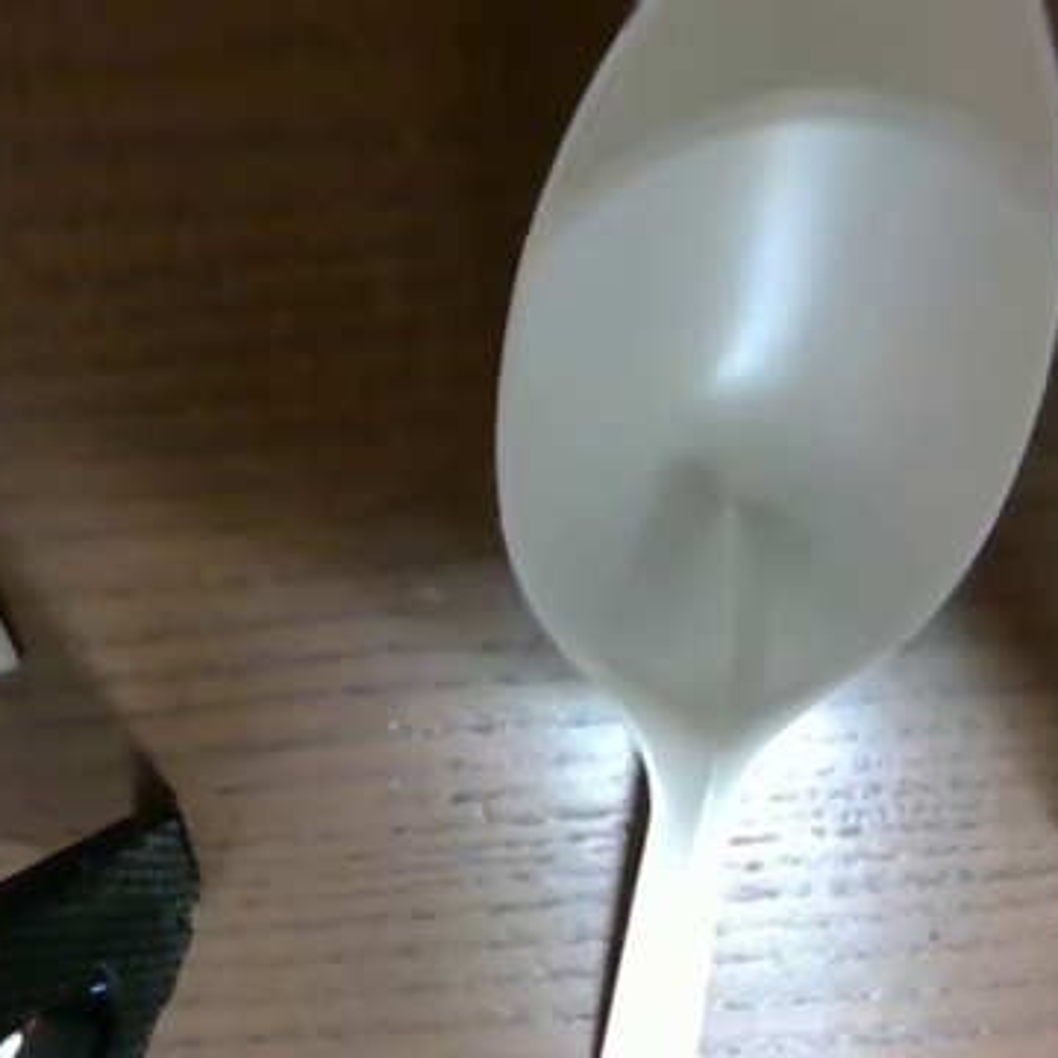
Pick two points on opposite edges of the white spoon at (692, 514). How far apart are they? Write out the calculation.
Actual size ≈ 3.9 cm
Opposite edges: (502, 495), (981, 545)
Size in the image = √((981 − 502)² + (545 − 495)²) = 482 px
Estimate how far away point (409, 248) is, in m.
0.070
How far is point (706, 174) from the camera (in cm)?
6.4
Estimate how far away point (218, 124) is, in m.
0.065
